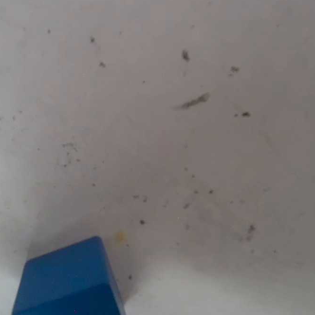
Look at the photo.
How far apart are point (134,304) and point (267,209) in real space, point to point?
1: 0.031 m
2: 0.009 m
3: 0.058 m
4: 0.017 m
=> 3
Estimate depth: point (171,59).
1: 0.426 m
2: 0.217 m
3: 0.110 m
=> 3
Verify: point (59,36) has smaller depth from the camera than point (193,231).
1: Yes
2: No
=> 1
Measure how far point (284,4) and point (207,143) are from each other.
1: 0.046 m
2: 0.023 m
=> 1
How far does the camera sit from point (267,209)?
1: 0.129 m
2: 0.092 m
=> 1
